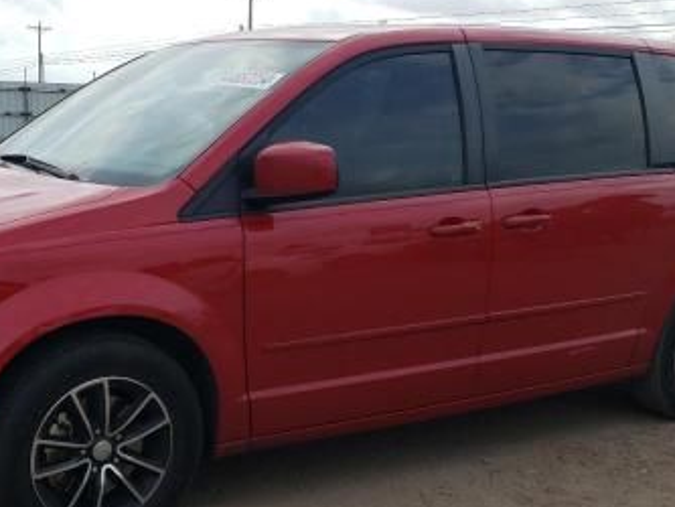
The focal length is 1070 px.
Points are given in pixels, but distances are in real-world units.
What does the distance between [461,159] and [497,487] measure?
1350 mm

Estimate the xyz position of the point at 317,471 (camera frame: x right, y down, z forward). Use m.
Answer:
(-0.08, 0.92, 4.48)

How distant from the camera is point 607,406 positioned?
566cm

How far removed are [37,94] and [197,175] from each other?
1504 inches

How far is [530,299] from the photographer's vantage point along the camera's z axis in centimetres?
456

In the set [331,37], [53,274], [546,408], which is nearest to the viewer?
[53,274]

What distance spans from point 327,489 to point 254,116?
1.53m

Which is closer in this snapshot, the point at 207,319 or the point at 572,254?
the point at 207,319

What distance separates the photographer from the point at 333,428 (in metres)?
4.10

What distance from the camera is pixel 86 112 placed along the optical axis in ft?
15.0

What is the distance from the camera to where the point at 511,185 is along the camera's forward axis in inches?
177

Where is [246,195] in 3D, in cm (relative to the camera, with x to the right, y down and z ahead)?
(-32, -20, 371)

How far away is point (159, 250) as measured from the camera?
3.52m

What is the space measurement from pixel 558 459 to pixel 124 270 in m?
2.33

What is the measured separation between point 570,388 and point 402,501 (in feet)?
3.84

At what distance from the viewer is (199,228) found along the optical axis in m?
3.62

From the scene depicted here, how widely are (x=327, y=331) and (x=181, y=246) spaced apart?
69 centimetres

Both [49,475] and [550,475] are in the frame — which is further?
[550,475]

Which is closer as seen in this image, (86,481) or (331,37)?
(86,481)

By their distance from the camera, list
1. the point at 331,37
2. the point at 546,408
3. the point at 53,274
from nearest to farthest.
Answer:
the point at 53,274, the point at 331,37, the point at 546,408

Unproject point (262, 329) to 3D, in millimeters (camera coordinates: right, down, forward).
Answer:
(-267, 270, 3781)

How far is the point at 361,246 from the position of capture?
3973mm

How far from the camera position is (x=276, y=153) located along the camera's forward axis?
364cm
